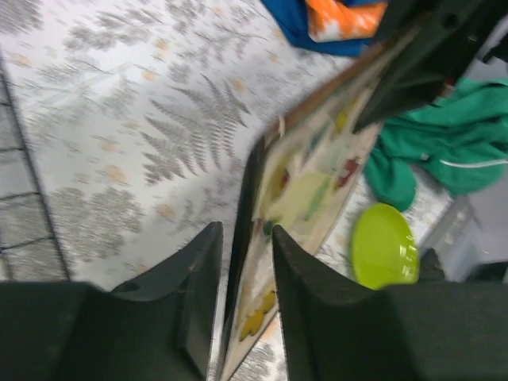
Which half of the picture would contain the part of the green garment at (454, 136), left or right, after a flip that keeps the left and right edges where they are? Right
Compared with panning left, does panning the camera right carry less or more chance of the green garment at (454, 136) blocking the middle of the view? More
In a list sorted by increasing x-coordinate, would an object exactly at the image centre come after or before the small lime green plate at (385, 252)? Before
